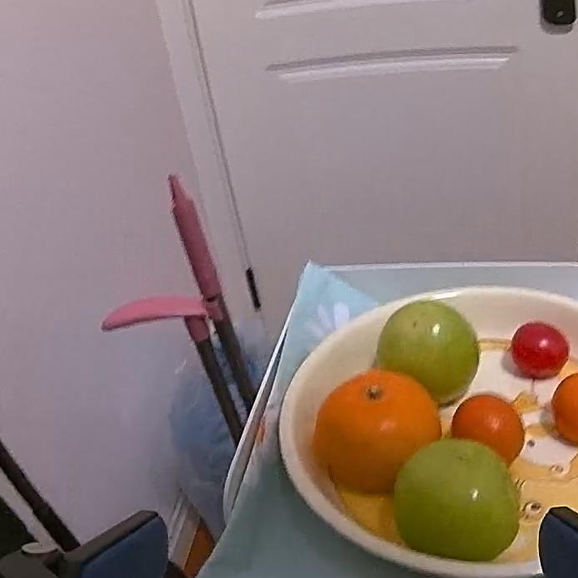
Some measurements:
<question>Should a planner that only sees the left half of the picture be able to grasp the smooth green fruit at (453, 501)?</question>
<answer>No</answer>
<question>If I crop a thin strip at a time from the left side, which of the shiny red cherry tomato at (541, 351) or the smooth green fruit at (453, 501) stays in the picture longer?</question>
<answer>The shiny red cherry tomato</answer>
